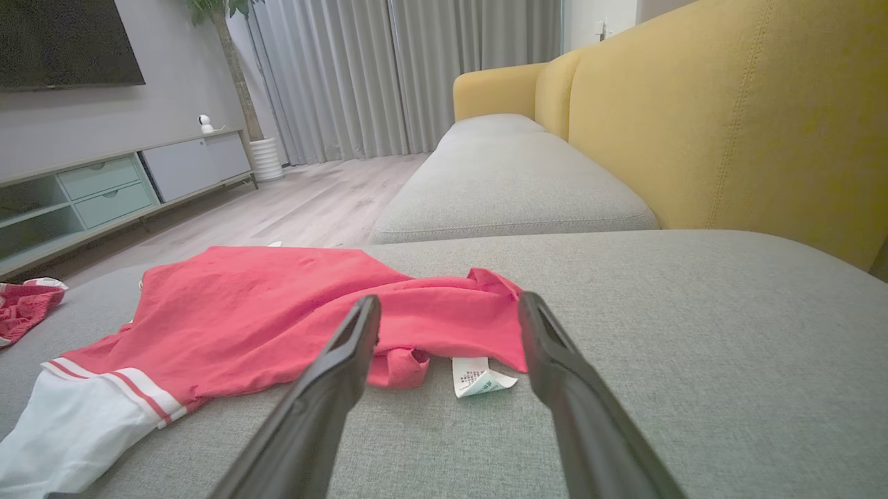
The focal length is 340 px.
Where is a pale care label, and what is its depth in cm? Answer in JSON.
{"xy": [476, 380], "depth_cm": 22.2}
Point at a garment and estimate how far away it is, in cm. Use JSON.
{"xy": [241, 310], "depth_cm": 31.2}
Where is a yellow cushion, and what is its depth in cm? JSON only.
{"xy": [729, 98], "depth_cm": 46.3}
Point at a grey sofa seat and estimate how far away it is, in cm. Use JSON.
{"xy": [723, 321], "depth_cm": 25.6}
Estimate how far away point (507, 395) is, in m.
0.217
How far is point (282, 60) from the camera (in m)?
3.462
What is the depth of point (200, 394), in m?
0.232
